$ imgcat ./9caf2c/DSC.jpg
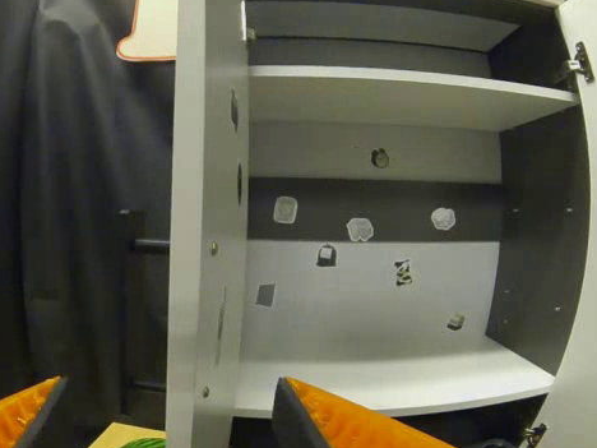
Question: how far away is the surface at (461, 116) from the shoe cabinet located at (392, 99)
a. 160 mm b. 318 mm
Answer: a. 160 mm

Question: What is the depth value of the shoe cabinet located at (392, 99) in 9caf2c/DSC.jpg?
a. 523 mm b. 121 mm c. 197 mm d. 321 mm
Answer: a. 523 mm

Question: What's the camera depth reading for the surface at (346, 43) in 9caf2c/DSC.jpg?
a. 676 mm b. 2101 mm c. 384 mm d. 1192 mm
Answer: a. 676 mm

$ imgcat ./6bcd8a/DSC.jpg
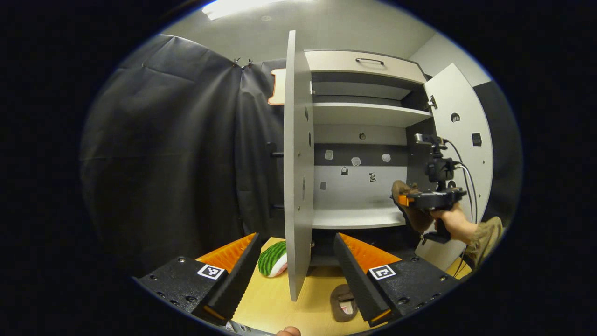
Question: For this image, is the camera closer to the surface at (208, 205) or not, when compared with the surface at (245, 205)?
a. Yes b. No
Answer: a. Yes

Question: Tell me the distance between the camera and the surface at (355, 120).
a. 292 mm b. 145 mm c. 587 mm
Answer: c. 587 mm

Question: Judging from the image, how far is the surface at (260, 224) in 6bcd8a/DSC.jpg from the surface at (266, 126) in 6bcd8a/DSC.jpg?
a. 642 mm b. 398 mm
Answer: a. 642 mm

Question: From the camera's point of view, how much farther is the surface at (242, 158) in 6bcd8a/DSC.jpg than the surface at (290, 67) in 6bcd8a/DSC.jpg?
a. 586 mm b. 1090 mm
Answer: a. 586 mm

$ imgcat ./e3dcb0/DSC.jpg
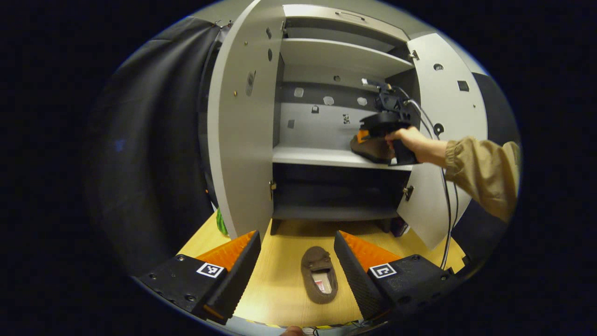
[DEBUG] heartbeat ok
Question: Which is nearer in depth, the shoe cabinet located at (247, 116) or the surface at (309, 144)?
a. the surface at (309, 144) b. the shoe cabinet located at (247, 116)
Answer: b. the shoe cabinet located at (247, 116)

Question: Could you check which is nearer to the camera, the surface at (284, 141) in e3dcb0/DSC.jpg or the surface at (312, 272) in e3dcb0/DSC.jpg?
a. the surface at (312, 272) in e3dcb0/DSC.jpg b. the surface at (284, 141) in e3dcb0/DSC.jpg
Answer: a. the surface at (312, 272) in e3dcb0/DSC.jpg

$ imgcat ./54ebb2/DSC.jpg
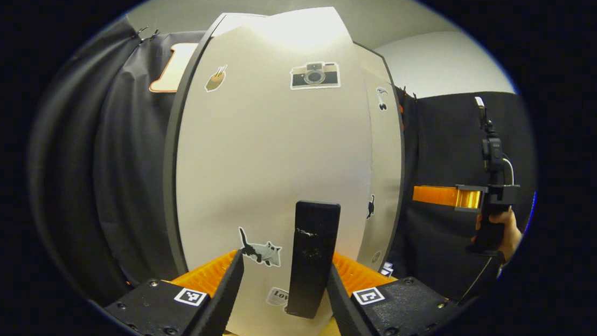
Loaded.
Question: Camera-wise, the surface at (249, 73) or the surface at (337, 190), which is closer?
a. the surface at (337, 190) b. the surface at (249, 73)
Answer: a. the surface at (337, 190)

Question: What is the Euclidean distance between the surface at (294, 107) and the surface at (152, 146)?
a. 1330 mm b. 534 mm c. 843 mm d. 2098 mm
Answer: b. 534 mm

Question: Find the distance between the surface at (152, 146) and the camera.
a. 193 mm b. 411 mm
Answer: b. 411 mm

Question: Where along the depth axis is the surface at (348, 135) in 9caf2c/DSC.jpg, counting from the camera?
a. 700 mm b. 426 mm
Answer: a. 700 mm

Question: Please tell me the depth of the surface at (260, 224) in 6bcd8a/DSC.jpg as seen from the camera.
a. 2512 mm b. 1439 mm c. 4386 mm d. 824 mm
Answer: d. 824 mm

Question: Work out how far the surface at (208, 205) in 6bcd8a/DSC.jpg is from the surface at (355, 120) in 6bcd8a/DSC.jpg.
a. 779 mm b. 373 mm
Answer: a. 779 mm

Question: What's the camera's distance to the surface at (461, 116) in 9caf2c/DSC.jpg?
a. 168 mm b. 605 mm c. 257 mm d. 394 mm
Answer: b. 605 mm

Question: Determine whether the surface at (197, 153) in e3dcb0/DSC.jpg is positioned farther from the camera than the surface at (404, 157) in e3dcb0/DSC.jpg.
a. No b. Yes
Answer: b. Yes

